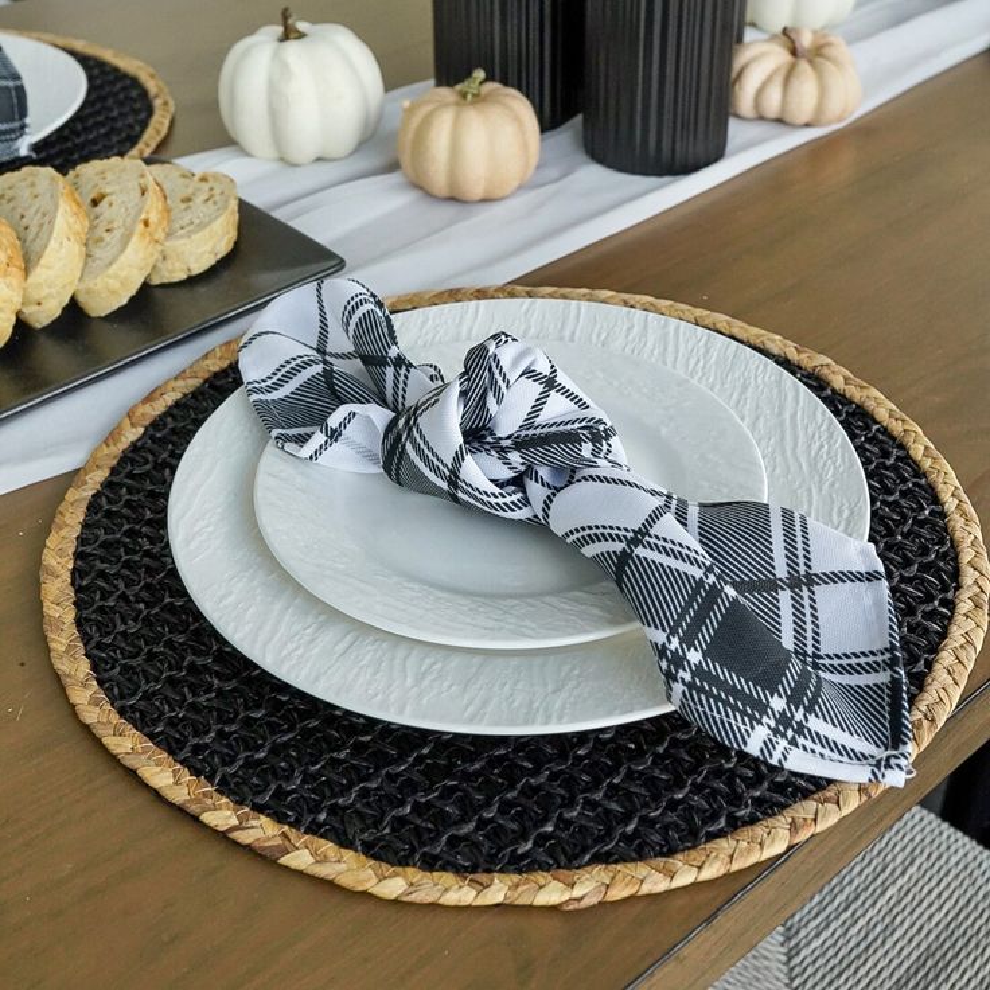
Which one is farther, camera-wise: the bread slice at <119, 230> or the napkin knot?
bread slice
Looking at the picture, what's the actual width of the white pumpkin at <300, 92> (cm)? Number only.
10
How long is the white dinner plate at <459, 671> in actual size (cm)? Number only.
26
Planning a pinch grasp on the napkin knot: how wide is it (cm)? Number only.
9
